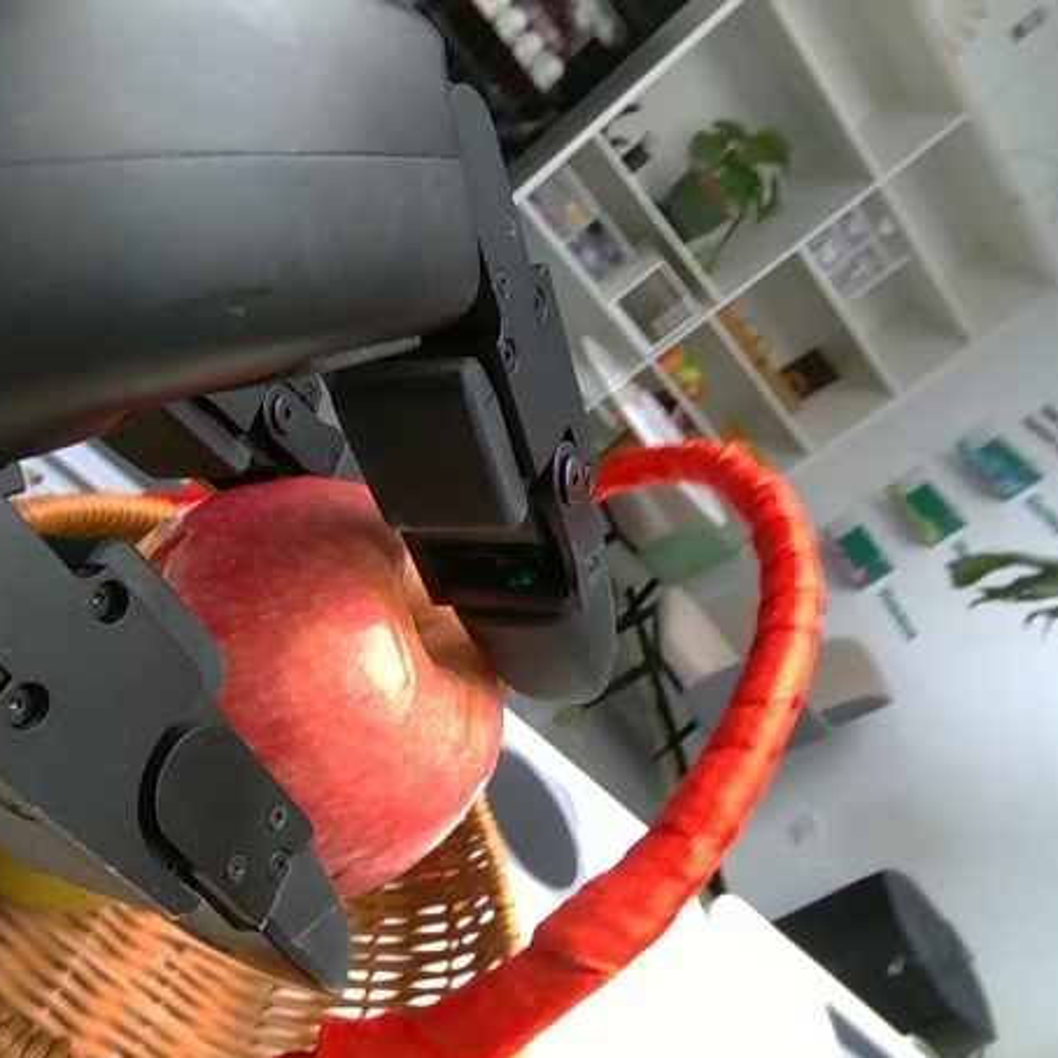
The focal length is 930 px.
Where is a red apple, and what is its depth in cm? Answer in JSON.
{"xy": [362, 697], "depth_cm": 13.6}
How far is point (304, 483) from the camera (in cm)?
16.1
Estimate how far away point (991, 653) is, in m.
2.76
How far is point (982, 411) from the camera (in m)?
3.31
